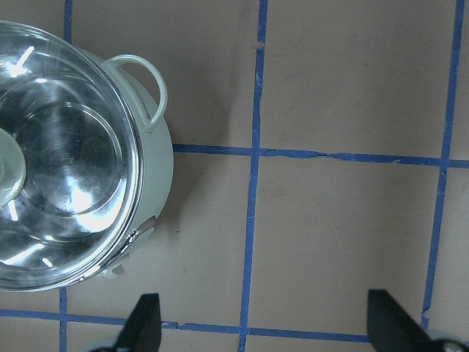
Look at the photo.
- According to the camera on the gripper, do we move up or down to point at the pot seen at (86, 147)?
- Up
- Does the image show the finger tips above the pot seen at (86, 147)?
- No
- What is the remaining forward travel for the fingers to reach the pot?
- ~24.4 cm
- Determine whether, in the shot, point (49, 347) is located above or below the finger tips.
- Below
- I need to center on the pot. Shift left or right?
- Left
